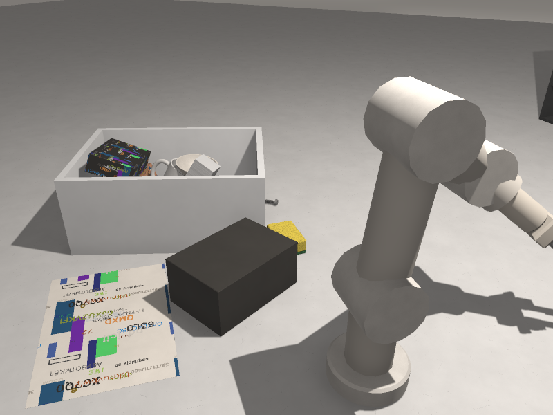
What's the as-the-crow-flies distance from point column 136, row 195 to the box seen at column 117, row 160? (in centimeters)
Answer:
Around 11.5 cm.
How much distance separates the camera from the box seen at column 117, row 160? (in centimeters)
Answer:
Around 97.6 cm.
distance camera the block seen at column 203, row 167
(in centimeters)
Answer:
Around 96.4 cm.
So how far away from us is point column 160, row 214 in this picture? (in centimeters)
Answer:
Around 93.4 cm.
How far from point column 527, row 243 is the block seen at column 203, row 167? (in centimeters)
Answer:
Around 71.9 cm.
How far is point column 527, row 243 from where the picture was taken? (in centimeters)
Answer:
Around 102.6 cm.
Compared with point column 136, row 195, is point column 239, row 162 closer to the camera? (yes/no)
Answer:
No.
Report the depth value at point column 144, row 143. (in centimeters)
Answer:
Around 116.1 cm.
